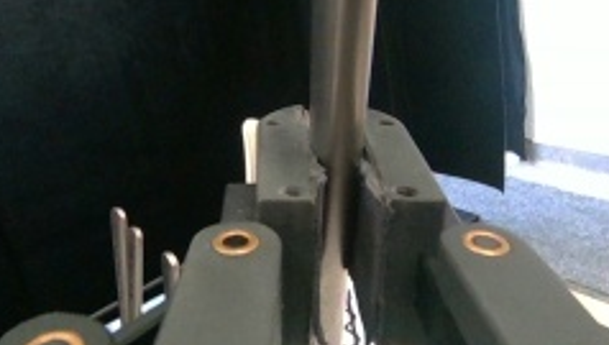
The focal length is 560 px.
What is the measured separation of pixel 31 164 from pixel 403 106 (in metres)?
0.960

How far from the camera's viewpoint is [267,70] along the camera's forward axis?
1.418 meters

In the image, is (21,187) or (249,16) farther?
(249,16)

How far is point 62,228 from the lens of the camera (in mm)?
1163

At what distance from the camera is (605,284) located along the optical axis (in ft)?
4.604

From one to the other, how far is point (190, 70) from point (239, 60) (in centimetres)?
14.2

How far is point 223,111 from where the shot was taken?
1.350 m

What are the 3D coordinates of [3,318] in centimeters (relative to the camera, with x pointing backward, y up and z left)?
(-113.6, -29.9, 61.8)

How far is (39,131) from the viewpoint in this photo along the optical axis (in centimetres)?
108.5

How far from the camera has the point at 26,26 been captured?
40.11 inches

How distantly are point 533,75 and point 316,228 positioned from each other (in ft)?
6.469

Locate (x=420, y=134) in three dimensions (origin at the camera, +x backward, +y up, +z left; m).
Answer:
(-1.583, 0.111, -0.326)

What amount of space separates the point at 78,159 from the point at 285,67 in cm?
58.7

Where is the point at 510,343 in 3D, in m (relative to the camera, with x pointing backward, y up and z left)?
(-0.058, -0.017, -0.021)

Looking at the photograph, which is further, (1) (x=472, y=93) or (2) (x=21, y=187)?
(1) (x=472, y=93)

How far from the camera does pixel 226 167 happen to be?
1.396 m

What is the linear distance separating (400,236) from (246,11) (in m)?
1.321

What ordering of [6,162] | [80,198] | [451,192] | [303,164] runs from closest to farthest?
1. [303,164]
2. [6,162]
3. [80,198]
4. [451,192]

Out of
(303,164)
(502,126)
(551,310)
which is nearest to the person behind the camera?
(551,310)

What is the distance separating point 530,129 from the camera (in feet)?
6.464

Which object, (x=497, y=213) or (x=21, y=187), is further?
(x=497, y=213)

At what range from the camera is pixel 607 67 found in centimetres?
166.9

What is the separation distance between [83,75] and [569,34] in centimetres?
142.5
